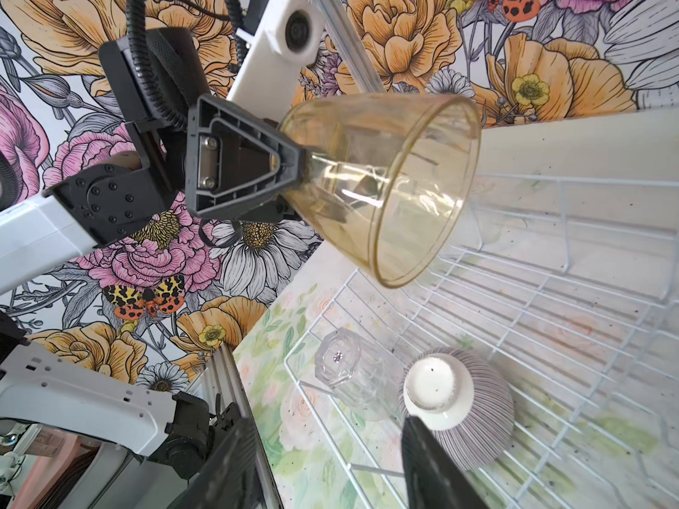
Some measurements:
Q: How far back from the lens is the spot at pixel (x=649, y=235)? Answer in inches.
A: The camera is 12.3in from the spot at pixel (x=649, y=235).
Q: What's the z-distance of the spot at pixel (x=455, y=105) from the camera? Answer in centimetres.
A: Somewhere near 12.5cm.
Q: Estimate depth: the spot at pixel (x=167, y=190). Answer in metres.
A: 0.251m or so.
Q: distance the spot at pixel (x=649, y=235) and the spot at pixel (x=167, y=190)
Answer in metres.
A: I'd say 0.481m.
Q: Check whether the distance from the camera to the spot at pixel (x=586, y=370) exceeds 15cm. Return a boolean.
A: true
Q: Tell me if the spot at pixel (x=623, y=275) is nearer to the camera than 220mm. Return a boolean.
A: false
